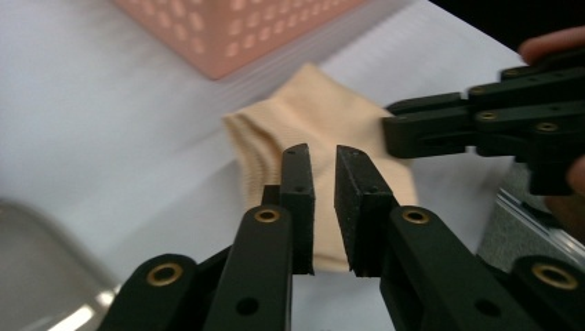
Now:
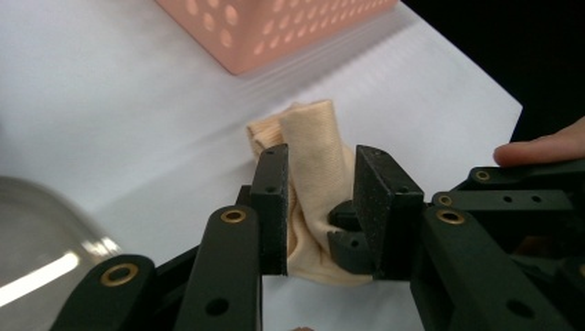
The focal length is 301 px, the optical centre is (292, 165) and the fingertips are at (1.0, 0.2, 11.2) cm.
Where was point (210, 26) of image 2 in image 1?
[183, 36]
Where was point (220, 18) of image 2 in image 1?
[188, 26]
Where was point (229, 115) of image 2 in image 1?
[210, 119]
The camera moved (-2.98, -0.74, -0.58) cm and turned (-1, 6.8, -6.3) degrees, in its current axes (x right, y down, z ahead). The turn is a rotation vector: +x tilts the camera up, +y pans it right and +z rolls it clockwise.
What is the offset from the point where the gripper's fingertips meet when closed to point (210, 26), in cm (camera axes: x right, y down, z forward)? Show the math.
Match in image 1: (183, 36)
Lens distortion: small
Corrected for the turn = (183, 36) rotated by (1, -6.8, 6.3) degrees = (156, 9)
Shift in x = 156 - 210 = -54 px
Pixels from centre = 156 - 292 = -136 px
Depth = (focal length * move right - pixels from centre * move ahead) / shift = (301 * (-2.98) - (-136) * (-0.58)) / (-54) = (-896.98 - 78.88) / (-54) = -975.86 / (-54) = 18.1 cm
Right of the camera = (x - centre x) * depth / focal length = (210 - 292) * 18.1 / 301 = -4.9 cm
Down from the camera = (y - centre y) * depth / focal length = (26 - 165) * 18.1 / 301 = -8.4 cm
From the fingertips = (right, down, depth) - fingertips = (-4.9, -8.4, 18.1) - (1.0, 0.2, 11.2) = (-5.9, -8.6, 6.9) cm
If I closed now, would that point be between the fingertips? no
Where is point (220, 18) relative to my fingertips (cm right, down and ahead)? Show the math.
Match in image 1: (188, 26)
Lens distortion: small
Corrected for the turn = (188, 26) rotated by (1, -6.8, 6.3) degrees = (163, 0)
Shift in x = 163 - 220 = -57 px
Pixels from centre = 163 - 292 = -129 px
Depth = (focal length * move right - pixels from centre * move ahead) / shift = (301 * (-2.98) - (-129) * (-0.58)) / (-57) = (-896.98 - 74.82) / (-57) = -971.8 / (-57) = 17.0 cm
Right of the camera = (x - centre x) * depth / focal length = (220 - 292) * 17.0 / 301 = -4.1 cm
Down from the camera = (y - centre y) * depth / focal length = (18 - 165) * 17.0 / 301 = -8.3 cm
From the fingertips = (right, down, depth) - fingertips = (-4.1, -8.3, 17.0) - (1.0, 0.2, 11.2) = (-5.1, -8.5, 5.8) cm
If I closed now, would that point be between the fingertips? no
